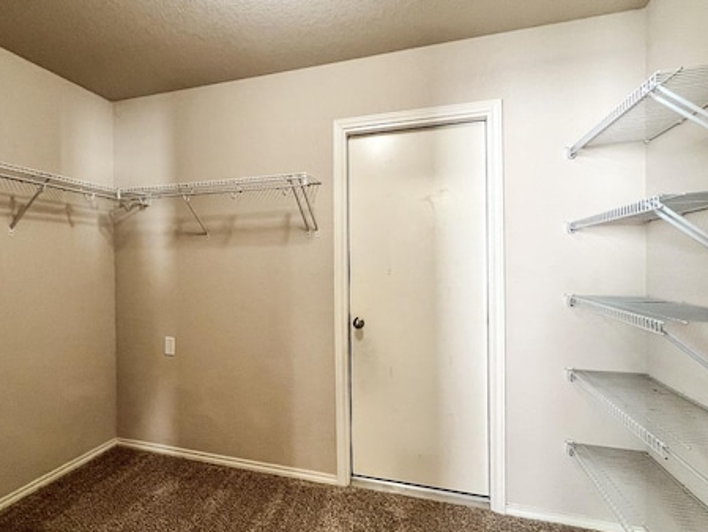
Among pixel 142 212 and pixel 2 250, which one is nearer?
pixel 2 250

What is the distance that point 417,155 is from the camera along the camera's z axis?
224 centimetres

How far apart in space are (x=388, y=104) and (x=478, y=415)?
1.71 metres

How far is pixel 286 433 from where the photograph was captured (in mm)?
2334

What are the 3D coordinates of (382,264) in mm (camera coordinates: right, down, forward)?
(135, -10, 2275)

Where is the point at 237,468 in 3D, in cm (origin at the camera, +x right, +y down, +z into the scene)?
(-73, 123, 237)

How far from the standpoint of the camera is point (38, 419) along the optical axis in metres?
2.00

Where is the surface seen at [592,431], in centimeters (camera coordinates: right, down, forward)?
(108, 77, 206)

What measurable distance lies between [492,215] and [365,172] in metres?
0.70

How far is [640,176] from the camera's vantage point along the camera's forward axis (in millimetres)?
2015

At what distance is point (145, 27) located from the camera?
70.5 inches

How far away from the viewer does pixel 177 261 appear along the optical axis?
247 cm

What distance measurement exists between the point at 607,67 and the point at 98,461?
349 cm

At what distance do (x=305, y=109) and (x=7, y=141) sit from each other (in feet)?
5.26

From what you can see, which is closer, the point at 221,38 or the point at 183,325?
the point at 221,38

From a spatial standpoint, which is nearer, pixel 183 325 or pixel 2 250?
pixel 2 250

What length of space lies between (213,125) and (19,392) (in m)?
1.86

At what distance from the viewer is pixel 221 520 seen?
1.88 metres

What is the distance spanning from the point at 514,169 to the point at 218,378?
2.02 m

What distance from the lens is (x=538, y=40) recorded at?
2093 mm

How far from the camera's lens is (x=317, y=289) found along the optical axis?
2303 millimetres
